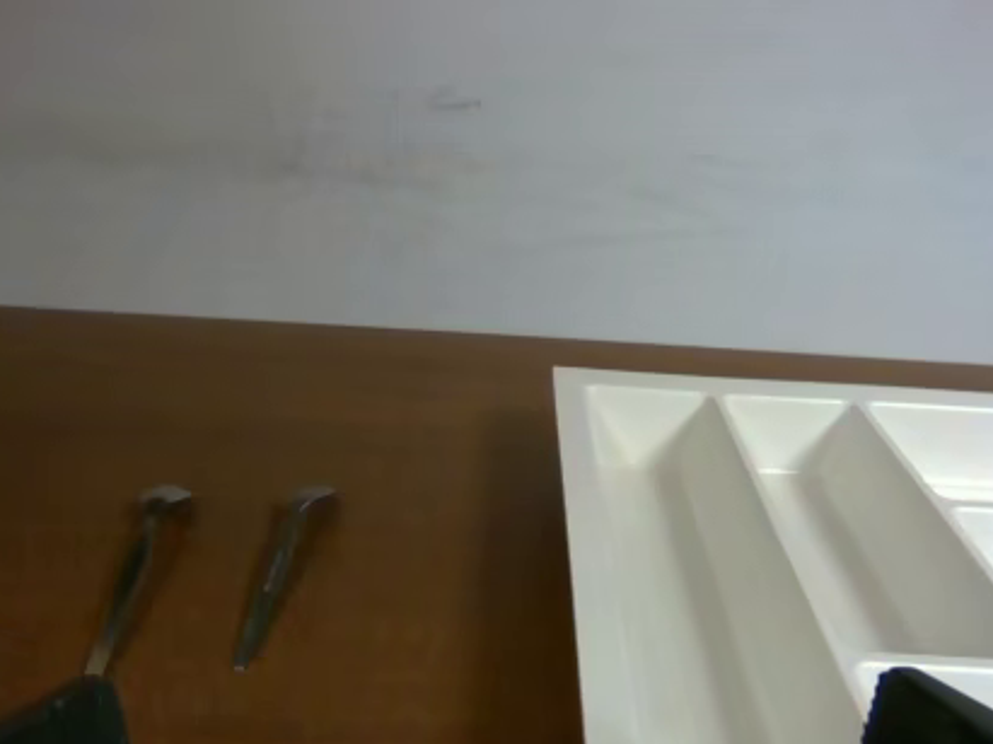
### For the part of the tray at (829, 530) to be kept by the crop, which half of the frame should be trimmed off, left or right?
1) right
2) left
2

### Suppose a check flags an error unless the thin silver metal utensil at (310, 496) sits left of the gripper from the camera's view. Would the check pass?
1) no
2) yes
2

